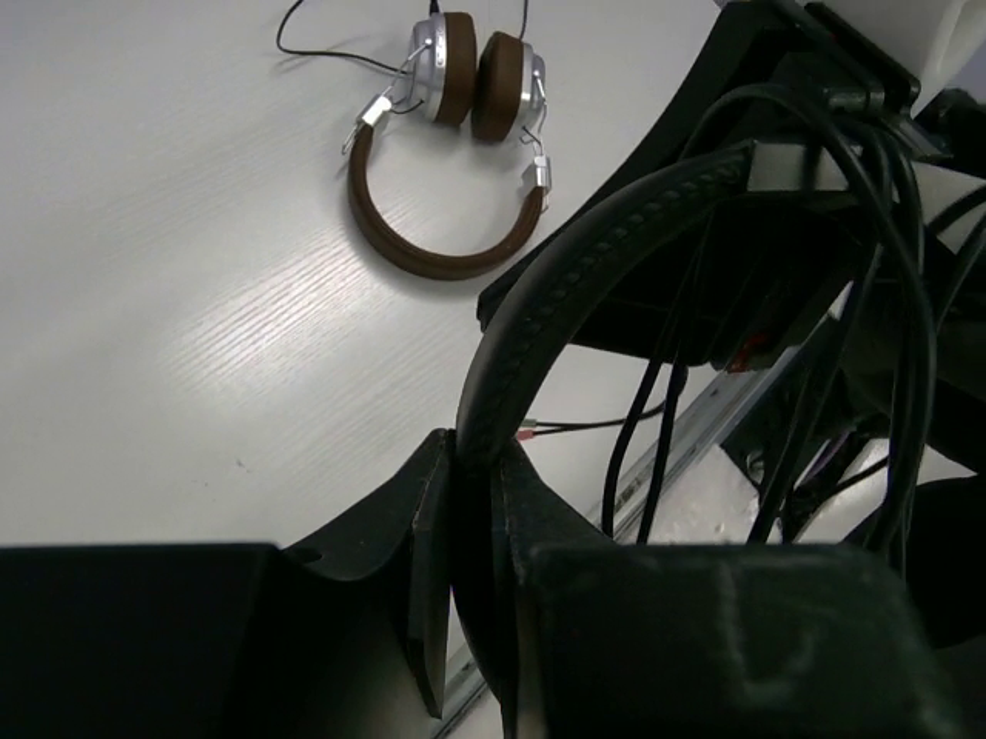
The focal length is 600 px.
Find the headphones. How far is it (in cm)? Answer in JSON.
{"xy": [501, 91], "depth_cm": 45.3}
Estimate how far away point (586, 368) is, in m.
0.492
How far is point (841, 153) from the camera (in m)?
0.110
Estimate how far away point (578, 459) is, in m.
0.471
